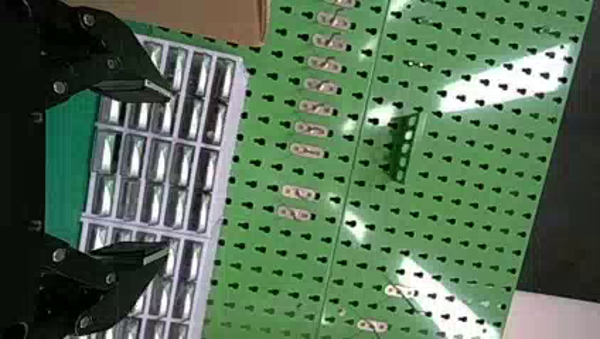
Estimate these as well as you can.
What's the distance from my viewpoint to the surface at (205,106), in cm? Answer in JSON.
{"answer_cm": 53.6}
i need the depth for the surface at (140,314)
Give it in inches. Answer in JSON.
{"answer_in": 22.3}
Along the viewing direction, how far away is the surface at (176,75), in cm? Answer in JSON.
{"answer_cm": 53.6}
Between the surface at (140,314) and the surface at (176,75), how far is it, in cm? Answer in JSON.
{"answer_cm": 44.6}
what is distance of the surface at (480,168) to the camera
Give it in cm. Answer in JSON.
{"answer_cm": 75.5}
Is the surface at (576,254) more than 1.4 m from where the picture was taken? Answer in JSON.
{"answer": false}
